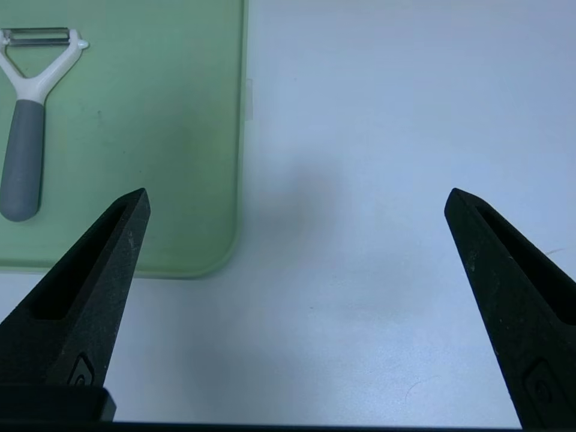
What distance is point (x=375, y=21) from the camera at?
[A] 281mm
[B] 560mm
[A]
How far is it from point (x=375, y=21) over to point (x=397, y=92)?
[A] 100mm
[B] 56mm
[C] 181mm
[B]
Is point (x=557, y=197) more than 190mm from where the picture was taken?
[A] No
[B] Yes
[B]
